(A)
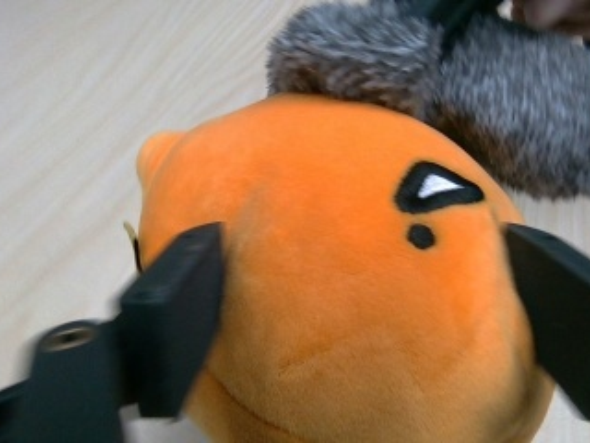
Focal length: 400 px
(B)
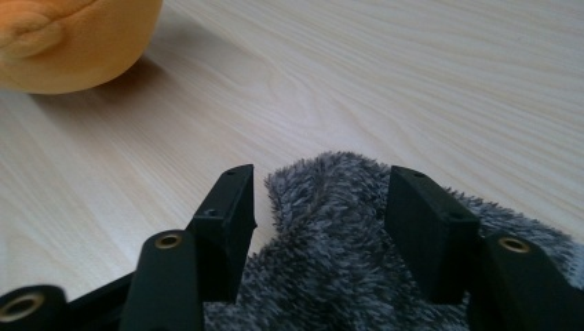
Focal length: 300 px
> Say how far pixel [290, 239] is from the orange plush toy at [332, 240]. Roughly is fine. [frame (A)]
~1 cm
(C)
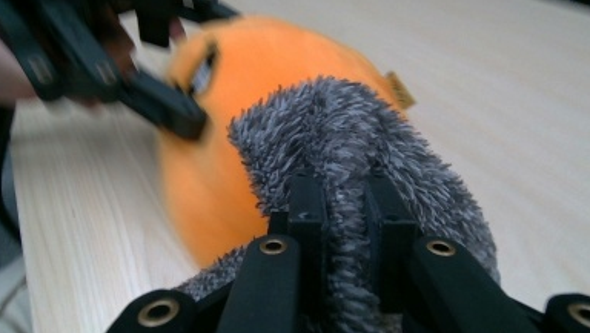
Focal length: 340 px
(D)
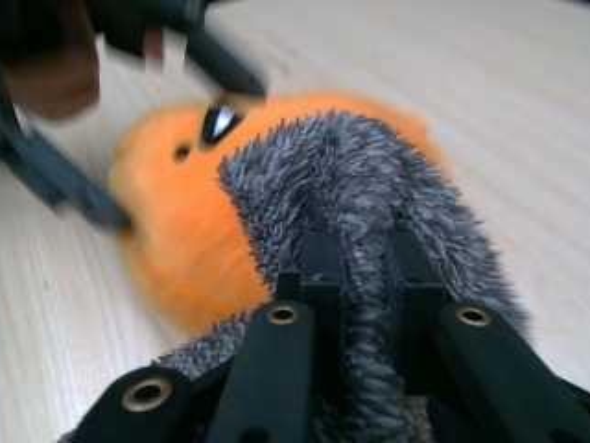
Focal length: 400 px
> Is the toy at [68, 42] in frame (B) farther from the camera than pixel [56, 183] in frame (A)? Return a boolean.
false
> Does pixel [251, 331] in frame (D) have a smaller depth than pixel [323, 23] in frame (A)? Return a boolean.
true
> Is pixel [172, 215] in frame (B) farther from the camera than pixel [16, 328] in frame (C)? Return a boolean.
false
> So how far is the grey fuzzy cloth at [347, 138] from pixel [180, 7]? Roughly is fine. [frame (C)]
~14 cm
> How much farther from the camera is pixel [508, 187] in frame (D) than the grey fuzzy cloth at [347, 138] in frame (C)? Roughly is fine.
14 cm
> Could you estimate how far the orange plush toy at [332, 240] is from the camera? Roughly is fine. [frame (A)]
~8 cm
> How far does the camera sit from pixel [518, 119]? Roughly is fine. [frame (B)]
~18 cm
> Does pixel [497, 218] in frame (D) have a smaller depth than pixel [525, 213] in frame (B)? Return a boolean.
false
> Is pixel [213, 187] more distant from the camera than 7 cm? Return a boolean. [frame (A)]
true
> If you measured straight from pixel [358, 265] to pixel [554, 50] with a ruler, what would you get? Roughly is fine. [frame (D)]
~40 cm
